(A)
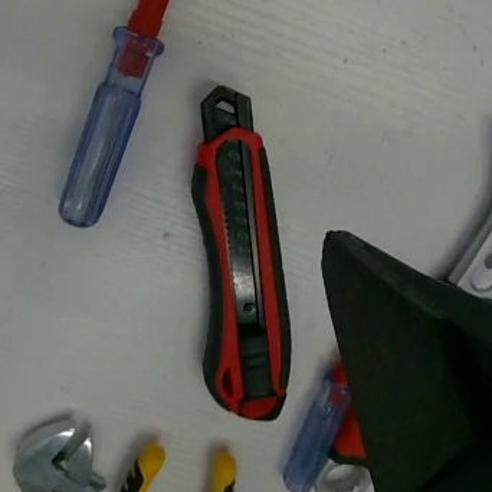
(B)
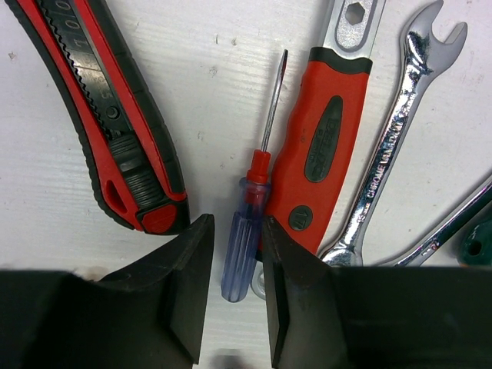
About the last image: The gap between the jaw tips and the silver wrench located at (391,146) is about 9.1 centimeters.
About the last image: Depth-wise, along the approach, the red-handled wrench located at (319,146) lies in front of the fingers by 2.2 centimeters.
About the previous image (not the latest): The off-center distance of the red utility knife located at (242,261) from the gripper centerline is 3.4 centimeters to the right.
